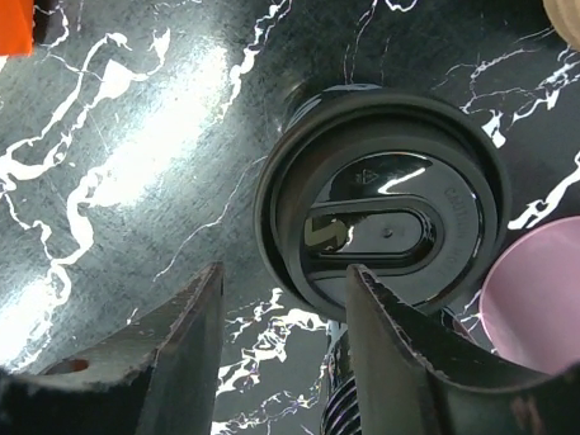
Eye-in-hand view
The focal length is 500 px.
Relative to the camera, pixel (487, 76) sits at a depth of 9.7 inches.
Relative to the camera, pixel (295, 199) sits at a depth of 6.0 inches.
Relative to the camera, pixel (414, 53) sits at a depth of 9.4 inches.
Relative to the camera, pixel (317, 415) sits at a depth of 13.6 inches.
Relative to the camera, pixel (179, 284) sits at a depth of 11.6 inches.
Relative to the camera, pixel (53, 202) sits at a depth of 10.6 inches.
